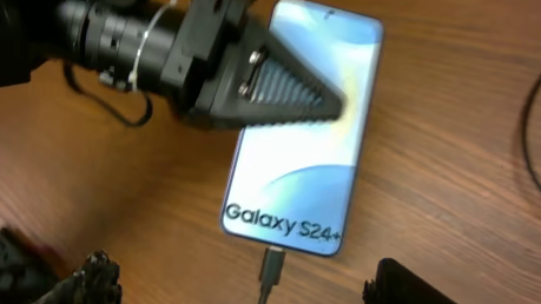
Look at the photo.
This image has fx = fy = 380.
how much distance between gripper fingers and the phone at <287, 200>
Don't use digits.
Thirteen centimetres.
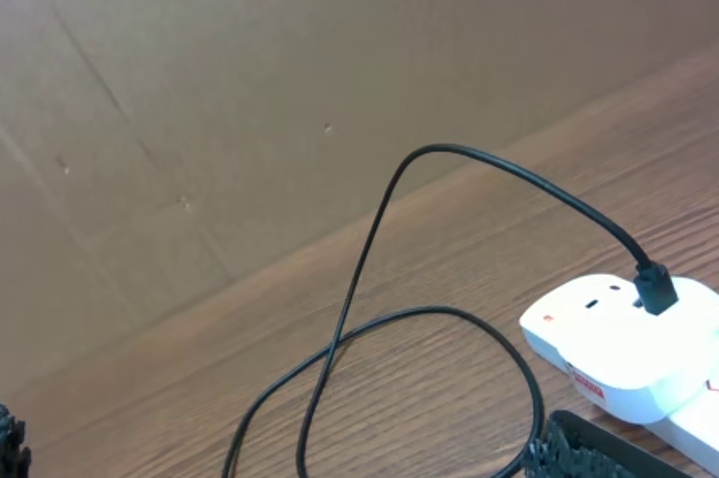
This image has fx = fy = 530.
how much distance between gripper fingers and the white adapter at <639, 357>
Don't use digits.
Twenty centimetres.
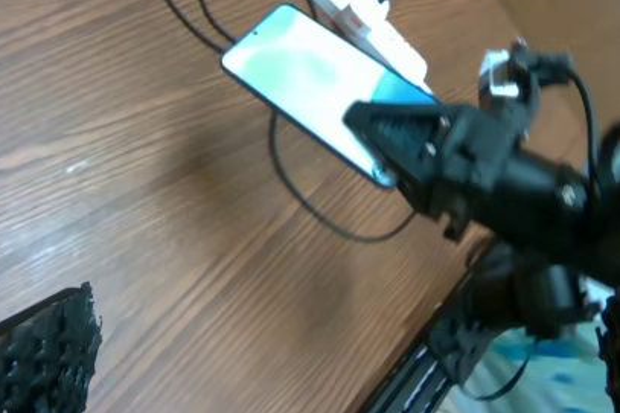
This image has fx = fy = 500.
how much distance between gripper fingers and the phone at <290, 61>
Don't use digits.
Twenty-eight centimetres.
